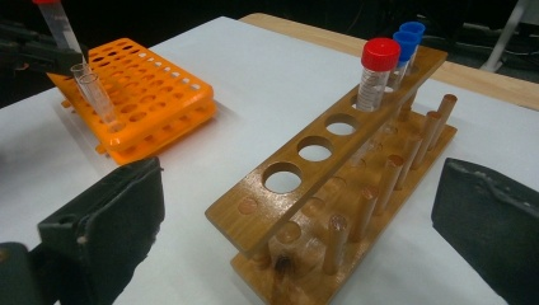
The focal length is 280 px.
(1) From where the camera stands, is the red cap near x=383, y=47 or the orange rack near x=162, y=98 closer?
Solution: It's the red cap.
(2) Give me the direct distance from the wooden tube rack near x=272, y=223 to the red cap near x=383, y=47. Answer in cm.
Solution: Approximately 11.9 cm.
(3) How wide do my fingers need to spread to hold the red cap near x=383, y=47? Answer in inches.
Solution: My estimate is 0.7 in.
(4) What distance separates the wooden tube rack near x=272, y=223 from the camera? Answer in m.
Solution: 0.139 m or so.
